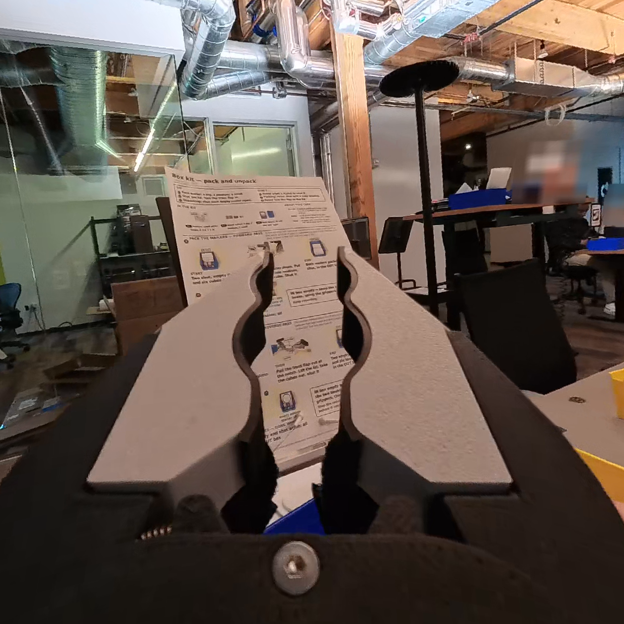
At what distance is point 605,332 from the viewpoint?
3.79 meters

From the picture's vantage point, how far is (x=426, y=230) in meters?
2.18

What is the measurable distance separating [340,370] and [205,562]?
556 mm

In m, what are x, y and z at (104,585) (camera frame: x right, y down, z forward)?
(-0.025, 0.033, 0.050)

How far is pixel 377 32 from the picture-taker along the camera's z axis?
2.87 meters

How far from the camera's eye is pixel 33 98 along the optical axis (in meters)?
4.00

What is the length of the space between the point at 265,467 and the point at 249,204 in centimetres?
38.7

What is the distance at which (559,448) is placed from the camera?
70 mm

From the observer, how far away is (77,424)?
0.07m

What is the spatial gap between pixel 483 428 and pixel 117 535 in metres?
0.06

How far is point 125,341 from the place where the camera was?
265.5 cm

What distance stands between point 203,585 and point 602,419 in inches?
39.97

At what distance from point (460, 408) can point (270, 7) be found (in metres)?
3.97

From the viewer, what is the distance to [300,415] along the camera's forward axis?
0.56m

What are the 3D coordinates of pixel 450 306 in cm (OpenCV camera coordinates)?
(95.7, -5.0, 278.7)

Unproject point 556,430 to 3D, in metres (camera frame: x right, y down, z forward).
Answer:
(0.043, 0.021, 0.073)

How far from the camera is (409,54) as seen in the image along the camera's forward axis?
4.55m
